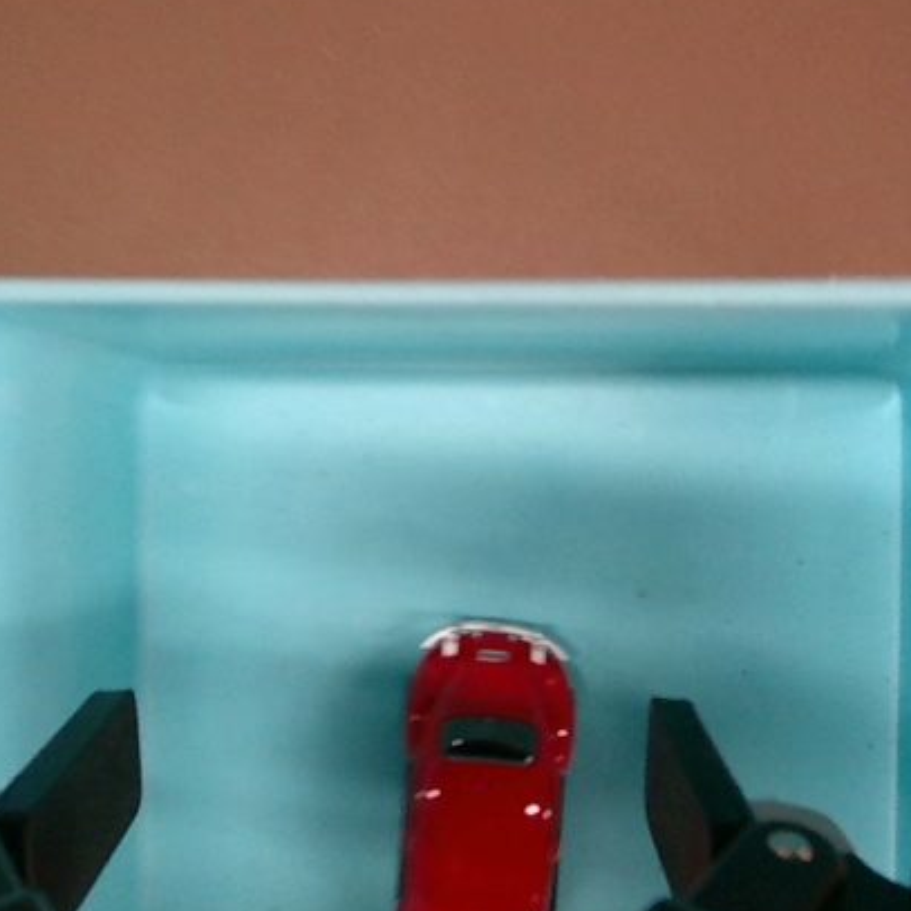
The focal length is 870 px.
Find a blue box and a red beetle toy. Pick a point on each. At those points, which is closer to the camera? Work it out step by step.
Blue box: pixel (5, 538), depth ≈ 19.0 cm
Red beetle toy: pixel (491, 782), depth ≈ 21.4 cm
Depths: 19.0 < 21.4
Answer: blue box
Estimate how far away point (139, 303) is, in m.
0.164
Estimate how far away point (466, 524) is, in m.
0.250
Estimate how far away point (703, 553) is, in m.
0.247
